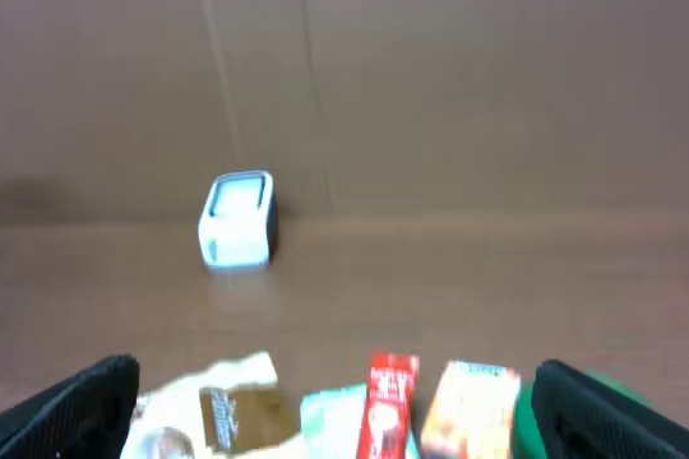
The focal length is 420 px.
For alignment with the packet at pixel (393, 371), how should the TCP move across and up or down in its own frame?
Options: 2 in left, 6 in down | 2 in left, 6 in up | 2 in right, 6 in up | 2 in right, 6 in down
2 in right, 6 in down
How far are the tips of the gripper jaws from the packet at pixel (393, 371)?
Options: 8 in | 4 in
8 in
